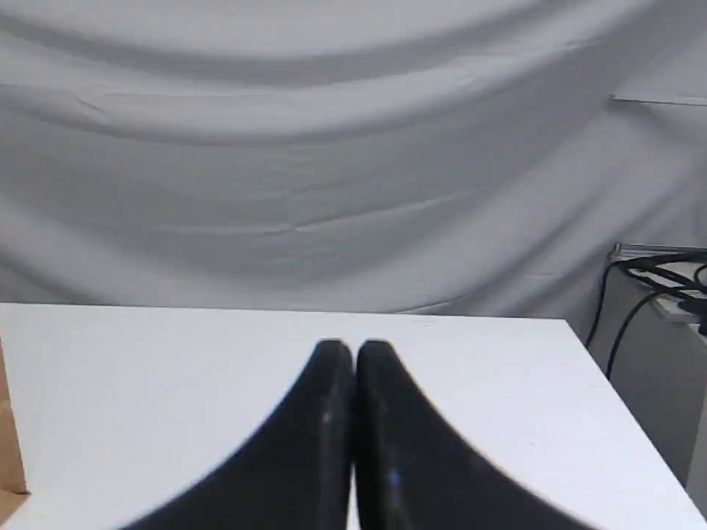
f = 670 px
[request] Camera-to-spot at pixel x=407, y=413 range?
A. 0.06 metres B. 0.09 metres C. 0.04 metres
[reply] B
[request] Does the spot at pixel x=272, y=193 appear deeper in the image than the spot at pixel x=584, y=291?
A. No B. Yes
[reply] A
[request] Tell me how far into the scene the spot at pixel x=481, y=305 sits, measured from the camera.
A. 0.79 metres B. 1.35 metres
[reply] B
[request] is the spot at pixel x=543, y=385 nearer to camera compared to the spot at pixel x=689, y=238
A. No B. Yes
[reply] B
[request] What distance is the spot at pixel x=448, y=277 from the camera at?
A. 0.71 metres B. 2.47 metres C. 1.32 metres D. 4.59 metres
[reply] C
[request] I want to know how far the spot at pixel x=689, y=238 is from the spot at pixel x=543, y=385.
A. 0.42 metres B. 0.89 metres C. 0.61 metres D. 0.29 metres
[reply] B
